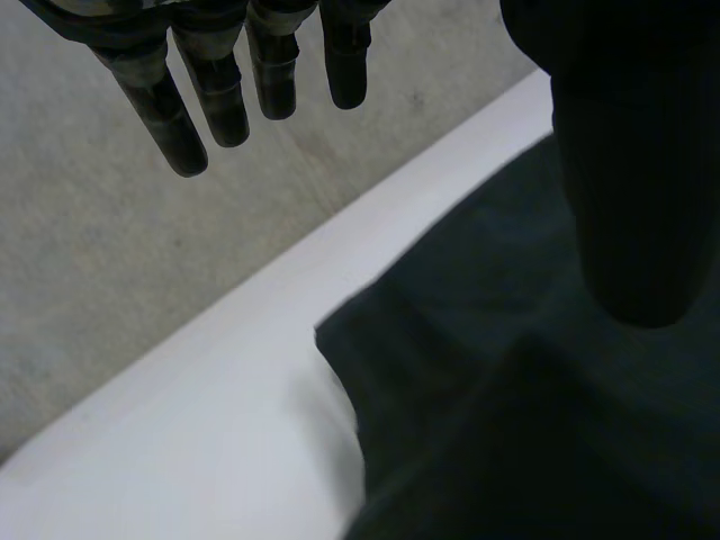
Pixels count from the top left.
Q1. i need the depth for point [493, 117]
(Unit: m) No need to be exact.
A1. 0.67 m

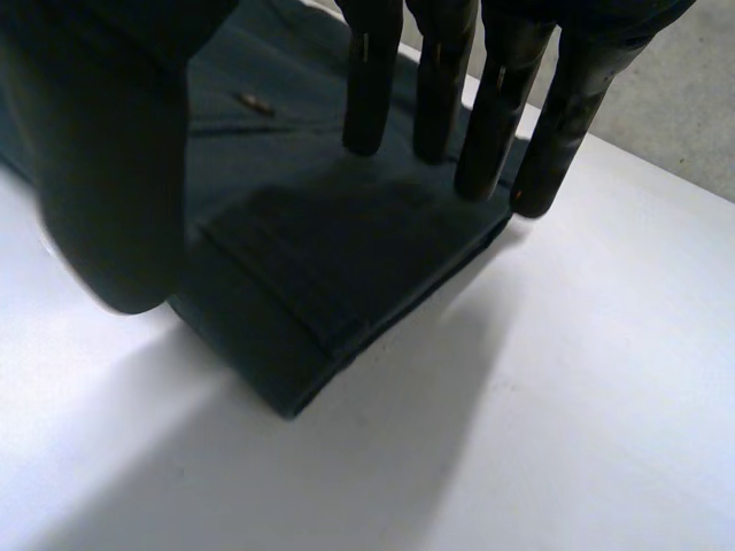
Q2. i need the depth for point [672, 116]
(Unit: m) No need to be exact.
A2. 0.55 m

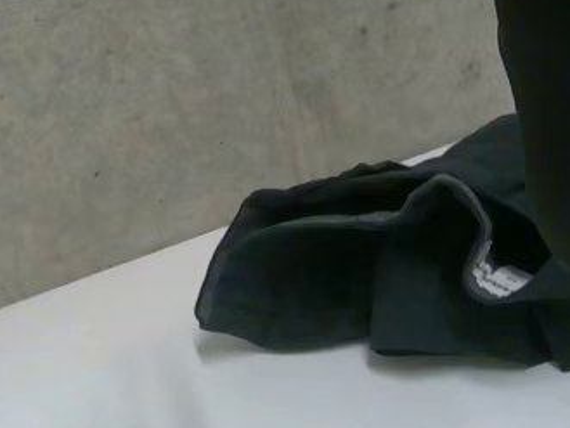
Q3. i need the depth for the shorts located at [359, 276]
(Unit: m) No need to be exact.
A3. 0.47 m

